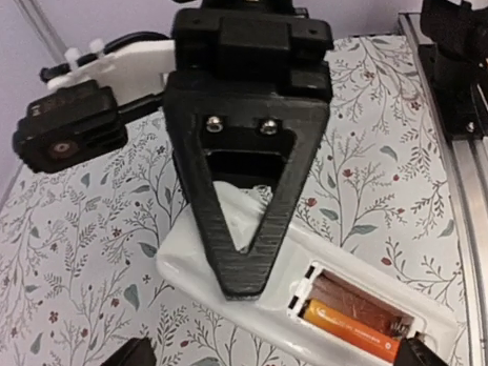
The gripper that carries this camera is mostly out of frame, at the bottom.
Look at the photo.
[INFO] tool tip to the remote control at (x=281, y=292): 0.039 metres
